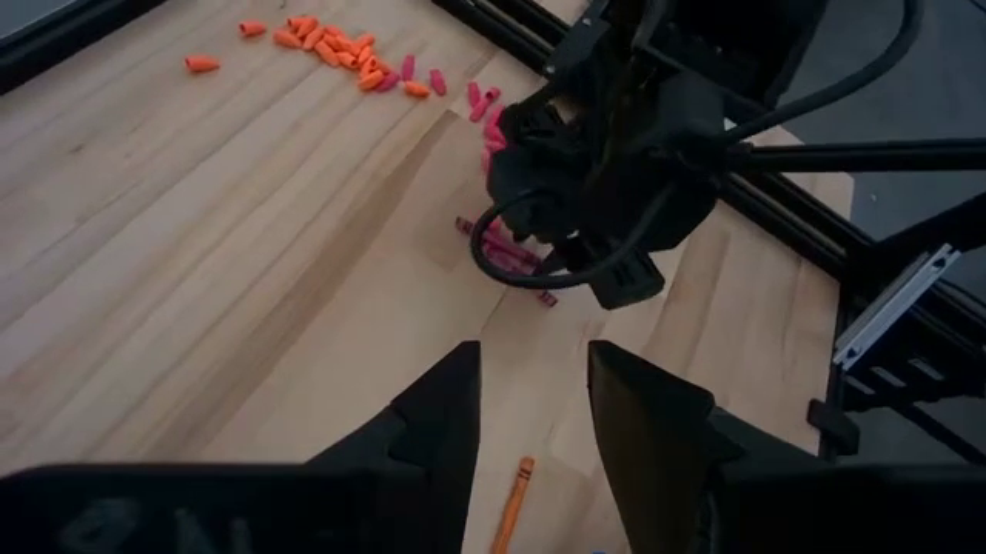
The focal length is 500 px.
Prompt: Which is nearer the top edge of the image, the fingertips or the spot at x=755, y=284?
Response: the spot at x=755, y=284

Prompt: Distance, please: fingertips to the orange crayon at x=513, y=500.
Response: about 28.1 cm

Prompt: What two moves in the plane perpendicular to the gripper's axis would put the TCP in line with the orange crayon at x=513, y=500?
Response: right: 0.1 cm; down: 21.3 cm

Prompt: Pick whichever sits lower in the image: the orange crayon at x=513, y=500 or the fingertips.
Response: the orange crayon at x=513, y=500

